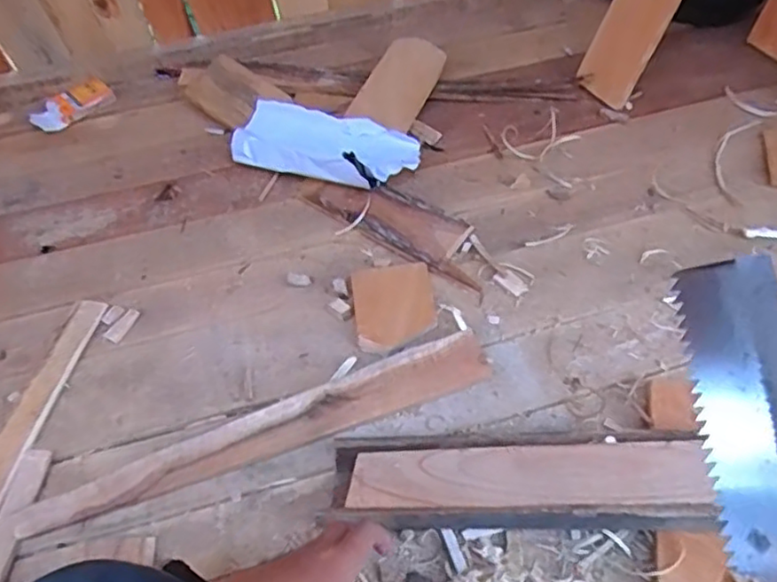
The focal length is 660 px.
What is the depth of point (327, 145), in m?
0.891
